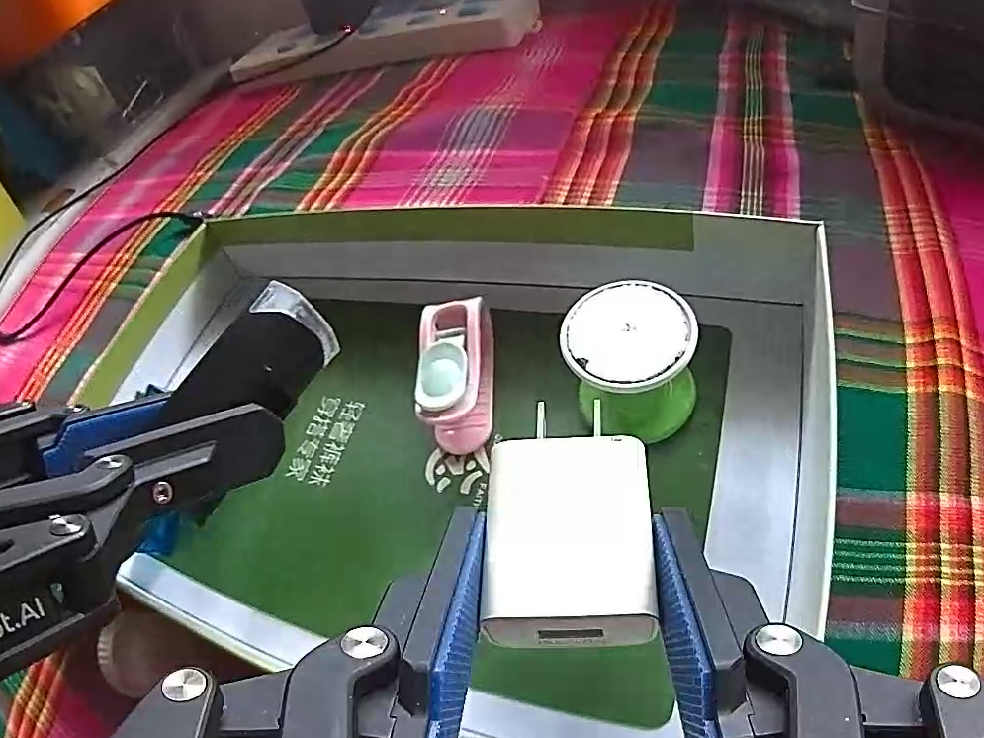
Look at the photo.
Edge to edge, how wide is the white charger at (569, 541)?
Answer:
I'd put it at 0.031m.
